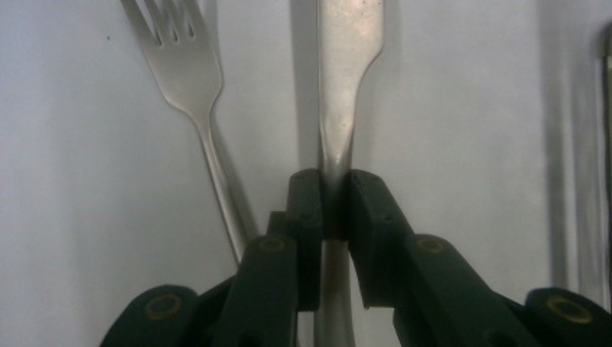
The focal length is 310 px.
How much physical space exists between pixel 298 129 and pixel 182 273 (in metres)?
0.071

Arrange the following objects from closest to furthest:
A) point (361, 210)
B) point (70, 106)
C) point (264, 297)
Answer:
point (264, 297)
point (361, 210)
point (70, 106)

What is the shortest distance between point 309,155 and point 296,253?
2.32 inches

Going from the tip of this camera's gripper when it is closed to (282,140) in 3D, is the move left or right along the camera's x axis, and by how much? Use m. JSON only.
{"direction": "left", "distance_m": 0.018}

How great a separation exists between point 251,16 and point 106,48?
2.11 inches

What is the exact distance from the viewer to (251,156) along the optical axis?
0.386ft

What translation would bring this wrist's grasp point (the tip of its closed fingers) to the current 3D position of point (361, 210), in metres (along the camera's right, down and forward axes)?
(0.006, 0.003, -0.031)

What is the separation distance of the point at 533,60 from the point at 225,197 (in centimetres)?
13.1

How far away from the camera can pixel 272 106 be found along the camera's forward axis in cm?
11.7

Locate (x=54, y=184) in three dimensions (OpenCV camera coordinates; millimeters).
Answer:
(-93, 4, 115)

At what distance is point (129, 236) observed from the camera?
118mm

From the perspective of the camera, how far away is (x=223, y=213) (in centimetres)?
11.9

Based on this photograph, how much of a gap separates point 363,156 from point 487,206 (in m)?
0.055

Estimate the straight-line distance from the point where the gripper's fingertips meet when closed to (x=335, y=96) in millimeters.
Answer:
35

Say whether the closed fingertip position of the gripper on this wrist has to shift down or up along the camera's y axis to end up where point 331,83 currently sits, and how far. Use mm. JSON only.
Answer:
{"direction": "up", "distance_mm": 34}

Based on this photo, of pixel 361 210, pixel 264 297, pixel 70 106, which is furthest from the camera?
pixel 70 106

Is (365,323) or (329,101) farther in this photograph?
(365,323)

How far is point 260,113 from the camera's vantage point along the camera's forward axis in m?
0.117

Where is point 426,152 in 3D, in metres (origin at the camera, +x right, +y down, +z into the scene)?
(0.047, -0.008, 0.122)

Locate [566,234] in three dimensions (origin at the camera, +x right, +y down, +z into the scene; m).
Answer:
(0.108, 0.025, 0.128)

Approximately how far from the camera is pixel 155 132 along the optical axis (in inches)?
4.54

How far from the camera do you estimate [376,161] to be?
0.121 m

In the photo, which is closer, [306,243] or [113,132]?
[306,243]

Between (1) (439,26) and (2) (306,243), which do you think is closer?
(2) (306,243)

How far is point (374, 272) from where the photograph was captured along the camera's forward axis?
0.070 metres

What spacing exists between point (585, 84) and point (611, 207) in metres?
0.051

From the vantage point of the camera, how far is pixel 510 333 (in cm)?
4.4
